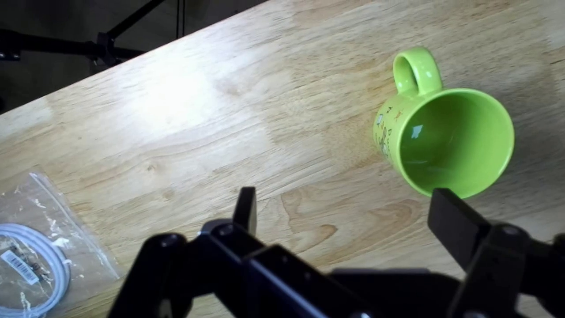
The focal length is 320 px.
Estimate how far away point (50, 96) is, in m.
0.35
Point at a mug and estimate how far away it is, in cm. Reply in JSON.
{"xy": [450, 141], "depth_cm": 32.2}
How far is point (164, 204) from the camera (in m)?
0.38
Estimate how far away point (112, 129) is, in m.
0.36
